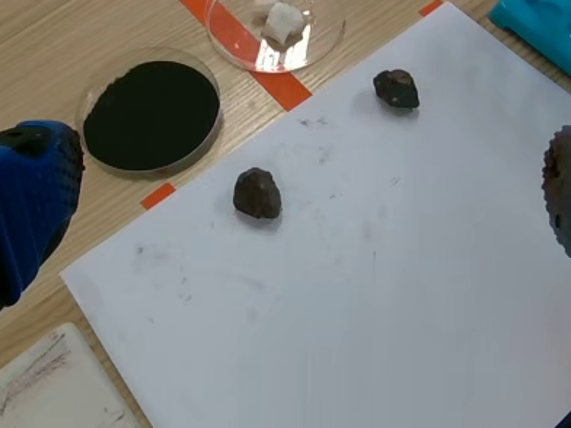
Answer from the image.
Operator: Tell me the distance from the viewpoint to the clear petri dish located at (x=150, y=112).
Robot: 13.9 inches from the camera.
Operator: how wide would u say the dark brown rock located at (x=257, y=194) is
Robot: Something like 1.0 inches.
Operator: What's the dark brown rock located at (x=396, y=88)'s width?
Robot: About 1.0 inches, judging by the image.
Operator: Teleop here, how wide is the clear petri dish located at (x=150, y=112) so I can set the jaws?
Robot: Something like 3.6 inches.
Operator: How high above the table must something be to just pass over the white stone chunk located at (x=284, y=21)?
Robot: It reaches 0.6 inches.
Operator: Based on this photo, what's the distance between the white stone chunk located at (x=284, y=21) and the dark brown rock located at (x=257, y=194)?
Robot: Around 5.0 inches.
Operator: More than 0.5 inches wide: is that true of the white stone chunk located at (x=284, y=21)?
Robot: Yes.
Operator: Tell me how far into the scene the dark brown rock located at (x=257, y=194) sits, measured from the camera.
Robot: It's roughly 12.1 inches from the lens.
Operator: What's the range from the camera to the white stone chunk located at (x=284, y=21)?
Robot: 14.6 inches or so.
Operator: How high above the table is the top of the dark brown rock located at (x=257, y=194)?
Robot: It reaches 0.8 inches.
